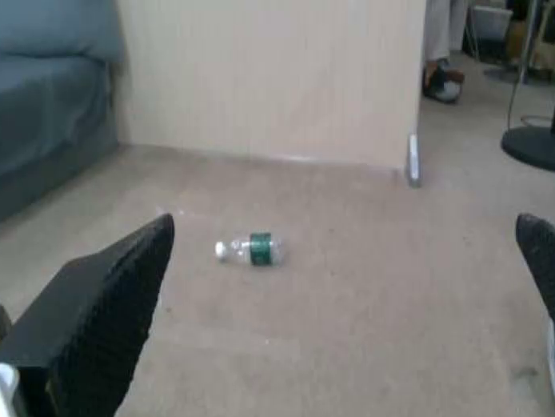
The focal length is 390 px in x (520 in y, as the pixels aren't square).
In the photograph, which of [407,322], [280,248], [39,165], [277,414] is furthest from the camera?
[39,165]

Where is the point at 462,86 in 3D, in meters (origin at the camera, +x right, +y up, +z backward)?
(1.367, 0.675, -2.793)

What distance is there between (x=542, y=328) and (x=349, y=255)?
485 mm

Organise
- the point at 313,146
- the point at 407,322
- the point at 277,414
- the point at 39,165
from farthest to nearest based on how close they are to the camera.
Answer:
the point at 313,146, the point at 39,165, the point at 407,322, the point at 277,414

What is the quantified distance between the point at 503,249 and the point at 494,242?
3.1 centimetres

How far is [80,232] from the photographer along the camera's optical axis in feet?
3.994

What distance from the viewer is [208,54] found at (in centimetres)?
159.0

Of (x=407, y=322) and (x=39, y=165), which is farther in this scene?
(x=39, y=165)

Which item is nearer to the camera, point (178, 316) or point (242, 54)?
point (178, 316)

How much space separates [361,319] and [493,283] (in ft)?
1.265

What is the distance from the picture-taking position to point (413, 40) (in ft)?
4.536

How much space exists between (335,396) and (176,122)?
1.280 meters

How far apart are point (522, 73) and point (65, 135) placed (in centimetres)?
318.9

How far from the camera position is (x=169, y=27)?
5.211 ft

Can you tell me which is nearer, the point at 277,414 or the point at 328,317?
the point at 277,414

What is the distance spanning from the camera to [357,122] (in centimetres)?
154.2

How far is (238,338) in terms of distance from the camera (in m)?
0.841

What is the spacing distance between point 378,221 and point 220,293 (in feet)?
1.799

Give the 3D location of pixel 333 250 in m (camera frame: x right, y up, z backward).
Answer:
(0.160, -0.092, -1.103)

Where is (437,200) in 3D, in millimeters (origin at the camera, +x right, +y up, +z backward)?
(564, 21, -1342)

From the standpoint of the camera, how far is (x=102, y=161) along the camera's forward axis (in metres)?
1.658

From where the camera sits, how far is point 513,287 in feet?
3.127

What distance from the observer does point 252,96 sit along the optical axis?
1.609 metres
